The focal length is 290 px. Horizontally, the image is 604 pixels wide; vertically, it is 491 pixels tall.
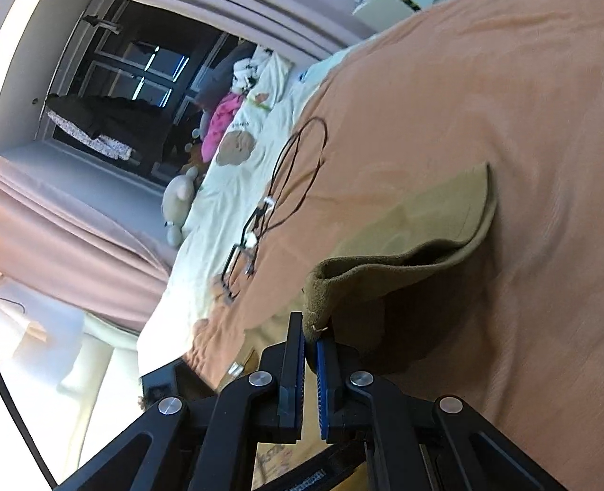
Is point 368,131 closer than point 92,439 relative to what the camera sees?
Yes

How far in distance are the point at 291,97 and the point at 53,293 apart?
182.6 centimetres

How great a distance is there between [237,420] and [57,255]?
75.08 inches

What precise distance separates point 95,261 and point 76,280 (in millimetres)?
253

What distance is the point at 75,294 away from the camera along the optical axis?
150.0 centimetres

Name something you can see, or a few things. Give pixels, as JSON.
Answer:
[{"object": "bed cover", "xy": [549, 116]}, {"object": "black cable", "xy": [252, 229]}, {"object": "sleeve hem", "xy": [431, 230]}]

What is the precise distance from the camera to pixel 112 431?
3.327ft

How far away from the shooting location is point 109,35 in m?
1.639

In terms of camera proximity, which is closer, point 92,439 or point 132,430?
point 132,430

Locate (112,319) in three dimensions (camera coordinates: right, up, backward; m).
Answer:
(-1.172, -0.446, -1.580)

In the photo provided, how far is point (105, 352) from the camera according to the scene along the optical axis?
133.3cm

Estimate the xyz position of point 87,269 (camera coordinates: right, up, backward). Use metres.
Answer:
(-1.249, -0.136, -1.454)

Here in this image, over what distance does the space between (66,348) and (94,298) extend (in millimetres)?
411

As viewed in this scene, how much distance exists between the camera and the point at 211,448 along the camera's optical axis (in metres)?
0.053

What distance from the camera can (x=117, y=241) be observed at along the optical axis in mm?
1329

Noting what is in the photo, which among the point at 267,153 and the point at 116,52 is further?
the point at 116,52

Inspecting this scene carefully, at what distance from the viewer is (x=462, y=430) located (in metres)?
0.056

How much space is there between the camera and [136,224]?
136.1 cm
